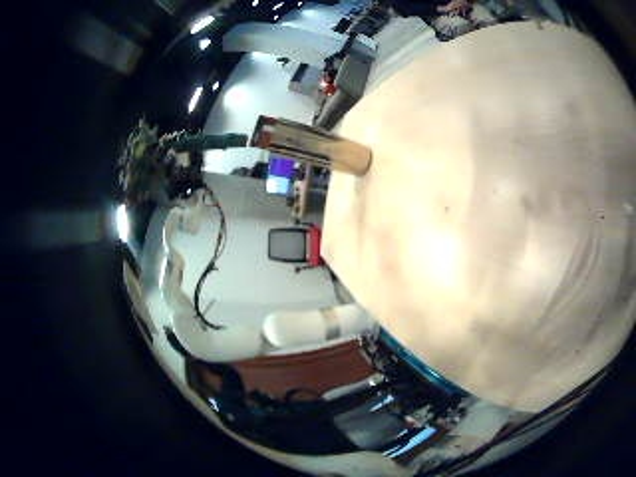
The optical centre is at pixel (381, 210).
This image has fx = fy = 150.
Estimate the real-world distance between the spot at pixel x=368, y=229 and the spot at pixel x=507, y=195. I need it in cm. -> about 32.3 centimetres
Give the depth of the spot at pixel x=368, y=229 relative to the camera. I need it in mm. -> about 401 millimetres
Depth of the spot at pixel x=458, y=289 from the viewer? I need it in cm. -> about 19.4 centimetres
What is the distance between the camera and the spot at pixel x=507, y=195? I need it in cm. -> about 16.0 centimetres
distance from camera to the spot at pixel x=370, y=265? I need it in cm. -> about 37.4 centimetres
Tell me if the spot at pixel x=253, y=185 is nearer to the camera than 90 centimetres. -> nope
